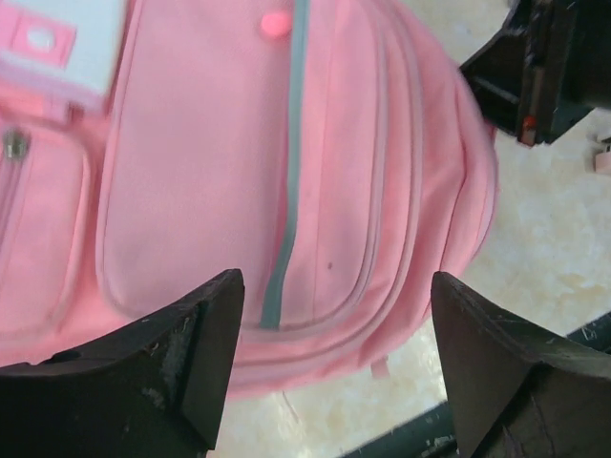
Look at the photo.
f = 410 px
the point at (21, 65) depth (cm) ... 22.8
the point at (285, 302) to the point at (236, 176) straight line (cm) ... 7.8
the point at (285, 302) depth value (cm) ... 22.7
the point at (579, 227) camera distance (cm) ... 38.1
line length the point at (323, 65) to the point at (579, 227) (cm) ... 30.3
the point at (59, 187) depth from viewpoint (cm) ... 22.8
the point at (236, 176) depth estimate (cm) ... 24.2
